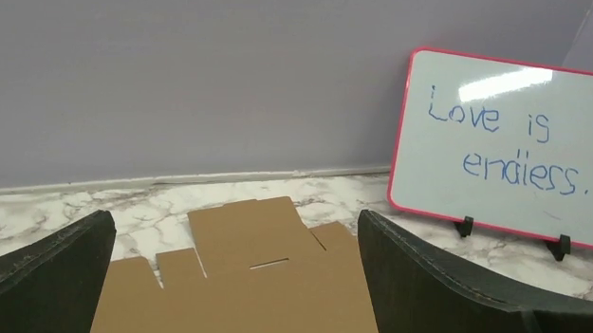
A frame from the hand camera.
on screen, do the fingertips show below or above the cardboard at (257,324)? Above
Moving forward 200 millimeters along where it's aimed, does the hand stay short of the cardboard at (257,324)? No
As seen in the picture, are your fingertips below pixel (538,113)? Yes
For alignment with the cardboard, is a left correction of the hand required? No
